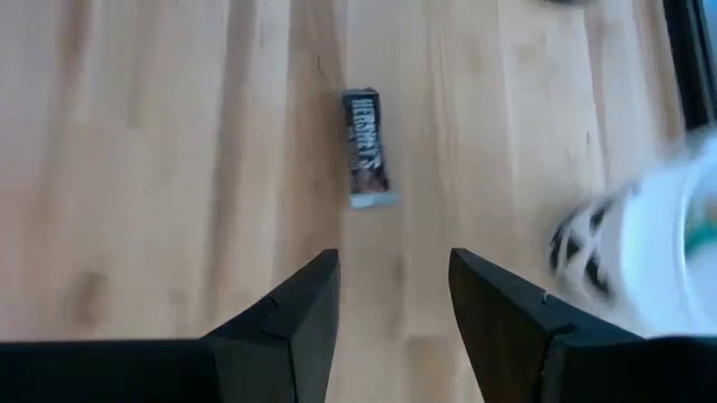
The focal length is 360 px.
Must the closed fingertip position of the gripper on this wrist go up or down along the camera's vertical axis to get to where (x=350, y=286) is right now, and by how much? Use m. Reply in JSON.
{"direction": "down", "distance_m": 0.038}

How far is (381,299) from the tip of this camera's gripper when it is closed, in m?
0.15

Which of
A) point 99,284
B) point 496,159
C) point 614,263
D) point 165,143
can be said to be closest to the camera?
point 614,263

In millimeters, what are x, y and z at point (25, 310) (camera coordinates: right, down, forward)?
(-194, 62, 206)

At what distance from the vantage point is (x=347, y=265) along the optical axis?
24.9cm

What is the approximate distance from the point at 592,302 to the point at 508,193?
97 millimetres

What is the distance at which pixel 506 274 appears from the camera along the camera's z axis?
0.08 meters

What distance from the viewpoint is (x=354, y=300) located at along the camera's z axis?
246mm

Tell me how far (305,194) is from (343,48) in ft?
0.39

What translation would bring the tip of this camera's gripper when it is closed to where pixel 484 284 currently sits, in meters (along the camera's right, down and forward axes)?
(0.016, 0.000, -0.029)

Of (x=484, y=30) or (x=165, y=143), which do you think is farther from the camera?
(x=484, y=30)

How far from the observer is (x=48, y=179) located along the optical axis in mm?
220

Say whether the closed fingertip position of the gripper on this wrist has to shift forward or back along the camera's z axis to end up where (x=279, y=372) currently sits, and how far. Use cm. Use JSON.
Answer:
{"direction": "back", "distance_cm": 5.6}

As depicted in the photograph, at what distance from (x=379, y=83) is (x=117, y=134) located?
18.5 centimetres

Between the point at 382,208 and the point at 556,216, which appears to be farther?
the point at 556,216

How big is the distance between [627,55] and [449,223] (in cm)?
25.2

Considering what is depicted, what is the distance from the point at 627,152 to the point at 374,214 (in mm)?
239

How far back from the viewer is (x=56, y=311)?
20.9 cm

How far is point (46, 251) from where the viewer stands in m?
0.21

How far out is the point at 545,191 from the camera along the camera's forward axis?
293mm

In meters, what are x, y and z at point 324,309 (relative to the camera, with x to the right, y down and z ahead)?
(-0.009, 0.024, 0.081)

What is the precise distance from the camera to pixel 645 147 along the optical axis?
1.063ft

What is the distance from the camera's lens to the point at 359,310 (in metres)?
0.24

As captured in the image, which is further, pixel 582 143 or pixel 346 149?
pixel 582 143

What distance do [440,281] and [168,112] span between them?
0.22 meters

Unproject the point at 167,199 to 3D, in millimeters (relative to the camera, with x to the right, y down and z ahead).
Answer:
(-127, -2, 233)

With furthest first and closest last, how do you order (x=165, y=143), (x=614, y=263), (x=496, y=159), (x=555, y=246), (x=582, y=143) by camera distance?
(x=582, y=143), (x=496, y=159), (x=555, y=246), (x=165, y=143), (x=614, y=263)
